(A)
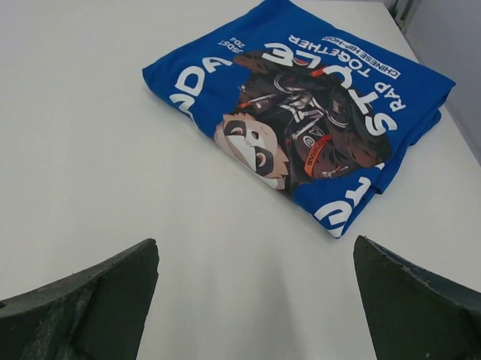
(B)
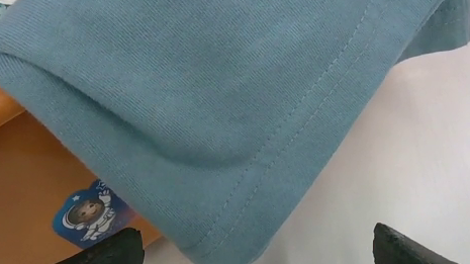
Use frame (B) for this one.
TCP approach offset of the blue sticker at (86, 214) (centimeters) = 1.4
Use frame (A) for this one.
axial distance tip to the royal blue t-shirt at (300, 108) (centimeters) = 17.1
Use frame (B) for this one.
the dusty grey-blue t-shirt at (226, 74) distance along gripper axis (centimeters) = 1.7
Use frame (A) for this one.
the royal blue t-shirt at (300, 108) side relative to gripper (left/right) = right
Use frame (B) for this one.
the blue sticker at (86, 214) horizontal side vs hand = left
